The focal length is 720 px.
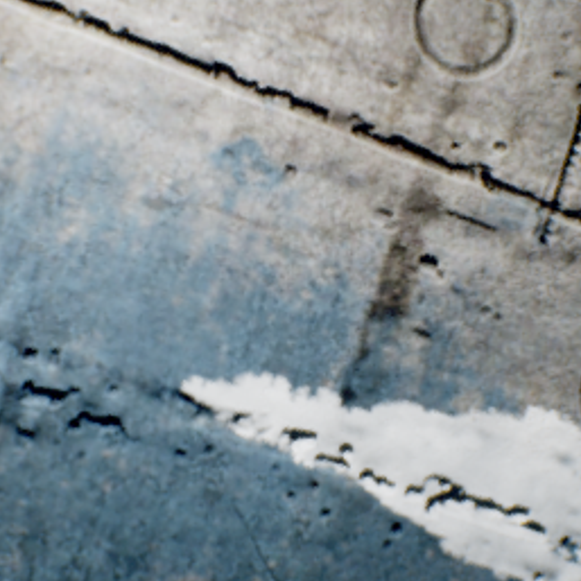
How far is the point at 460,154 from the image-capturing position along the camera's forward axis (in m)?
0.80

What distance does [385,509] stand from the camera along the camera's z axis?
0.78 meters

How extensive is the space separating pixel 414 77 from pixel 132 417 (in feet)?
1.56

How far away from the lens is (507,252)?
0.81m

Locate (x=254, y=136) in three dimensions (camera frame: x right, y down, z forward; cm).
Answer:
(-4, -16, 77)

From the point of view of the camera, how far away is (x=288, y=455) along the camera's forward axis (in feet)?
2.52

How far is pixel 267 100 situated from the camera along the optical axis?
77 centimetres

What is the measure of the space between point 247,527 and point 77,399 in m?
0.22

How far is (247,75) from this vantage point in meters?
0.77

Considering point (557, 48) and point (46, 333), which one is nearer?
point (46, 333)

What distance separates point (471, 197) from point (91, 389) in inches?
18.0

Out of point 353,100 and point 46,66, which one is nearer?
point 46,66

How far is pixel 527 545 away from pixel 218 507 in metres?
0.34

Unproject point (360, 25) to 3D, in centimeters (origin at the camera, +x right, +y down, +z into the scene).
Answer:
(7, -29, 79)

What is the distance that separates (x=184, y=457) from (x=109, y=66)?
1.36 feet

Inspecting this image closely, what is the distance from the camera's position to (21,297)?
72 cm

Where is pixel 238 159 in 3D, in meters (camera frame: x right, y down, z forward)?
(-0.06, -0.14, 0.76)

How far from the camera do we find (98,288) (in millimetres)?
737

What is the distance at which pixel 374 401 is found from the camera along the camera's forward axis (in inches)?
30.9

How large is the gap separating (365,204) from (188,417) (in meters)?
0.29
